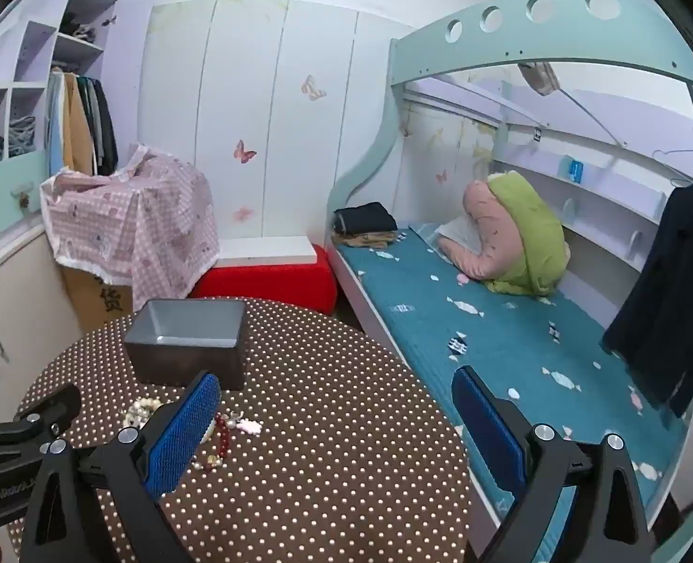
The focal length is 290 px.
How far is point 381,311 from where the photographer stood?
1.058 m

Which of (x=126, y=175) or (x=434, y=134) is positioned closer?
(x=126, y=175)

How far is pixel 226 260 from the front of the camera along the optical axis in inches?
53.42

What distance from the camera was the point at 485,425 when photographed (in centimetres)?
7.6

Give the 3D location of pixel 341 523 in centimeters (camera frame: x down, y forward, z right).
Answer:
(20.6, 18.6, -0.1)

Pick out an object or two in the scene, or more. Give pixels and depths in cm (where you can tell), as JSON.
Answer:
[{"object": "box", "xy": [190, 341]}, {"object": "red bracelet", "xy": [223, 440]}, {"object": "teal sheet", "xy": [503, 330], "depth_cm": 100.4}]

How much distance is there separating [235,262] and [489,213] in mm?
1294

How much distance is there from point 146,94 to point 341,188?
1.282 metres

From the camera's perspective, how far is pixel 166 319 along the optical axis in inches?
13.65

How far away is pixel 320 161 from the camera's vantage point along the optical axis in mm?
1561

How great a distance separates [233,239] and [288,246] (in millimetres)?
340

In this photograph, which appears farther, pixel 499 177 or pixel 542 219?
pixel 499 177

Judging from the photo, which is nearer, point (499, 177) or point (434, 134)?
point (499, 177)

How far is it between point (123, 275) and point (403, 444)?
3.100 ft

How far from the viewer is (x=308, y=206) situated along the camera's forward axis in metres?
1.671

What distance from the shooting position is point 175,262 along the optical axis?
1.006 m

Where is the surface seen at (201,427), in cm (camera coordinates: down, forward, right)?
(5.0, 8.2, -5.0)

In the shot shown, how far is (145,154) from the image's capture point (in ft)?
3.640
